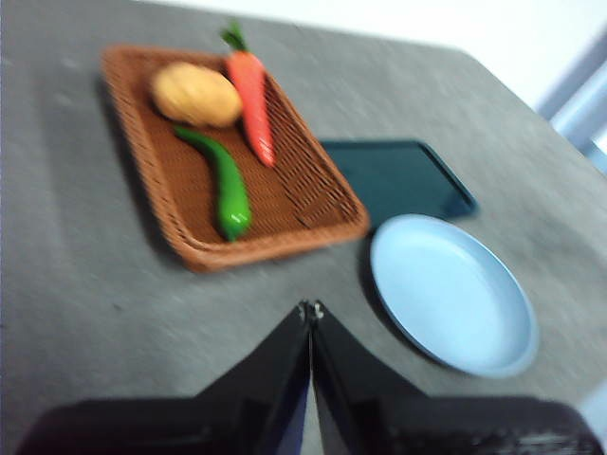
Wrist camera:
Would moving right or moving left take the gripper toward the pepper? Left
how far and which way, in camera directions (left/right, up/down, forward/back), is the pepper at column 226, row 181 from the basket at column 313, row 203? Left 83 mm, up 18 mm, back 43 mm
